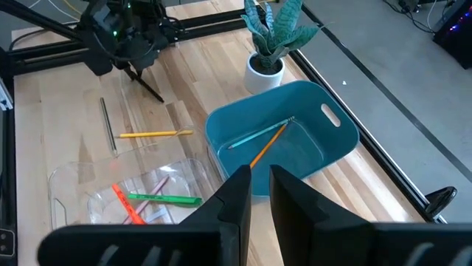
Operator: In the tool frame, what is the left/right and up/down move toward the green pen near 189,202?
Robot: 113 mm to the left, 236 mm down
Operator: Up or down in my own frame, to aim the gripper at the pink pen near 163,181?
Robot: down
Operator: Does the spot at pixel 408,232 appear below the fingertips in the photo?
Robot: yes
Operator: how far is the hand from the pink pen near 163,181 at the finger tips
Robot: 426 mm
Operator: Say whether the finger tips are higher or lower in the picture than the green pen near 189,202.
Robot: higher
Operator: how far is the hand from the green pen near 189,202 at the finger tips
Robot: 397 mm
